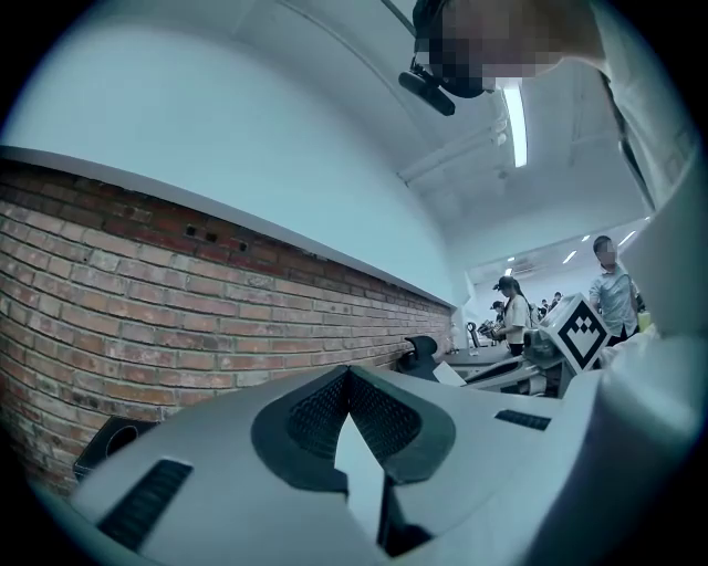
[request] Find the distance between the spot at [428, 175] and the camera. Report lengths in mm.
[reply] 1820mm
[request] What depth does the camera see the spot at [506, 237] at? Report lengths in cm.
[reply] 243.7cm
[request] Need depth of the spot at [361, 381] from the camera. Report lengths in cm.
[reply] 9.1cm
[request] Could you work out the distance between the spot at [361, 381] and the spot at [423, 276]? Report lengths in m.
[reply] 1.616m
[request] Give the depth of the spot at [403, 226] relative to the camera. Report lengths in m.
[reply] 1.470m
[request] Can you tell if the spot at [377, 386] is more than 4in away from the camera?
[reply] no
